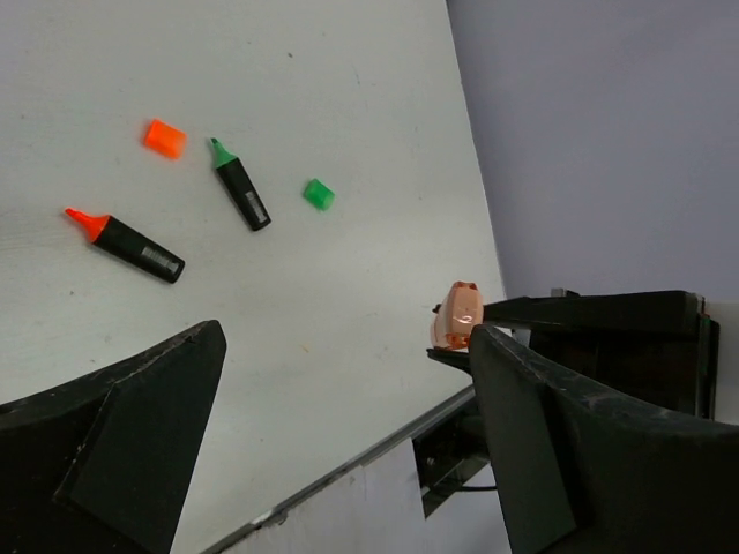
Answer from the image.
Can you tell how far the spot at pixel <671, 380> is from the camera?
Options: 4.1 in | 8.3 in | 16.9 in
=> 8.3 in
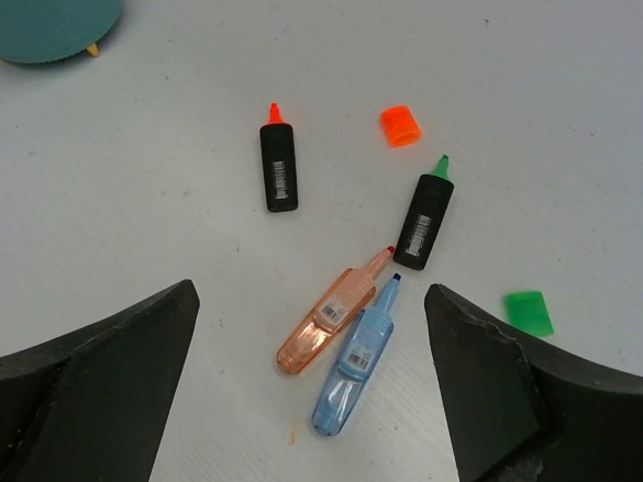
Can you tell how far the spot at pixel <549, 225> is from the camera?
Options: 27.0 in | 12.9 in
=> 12.9 in
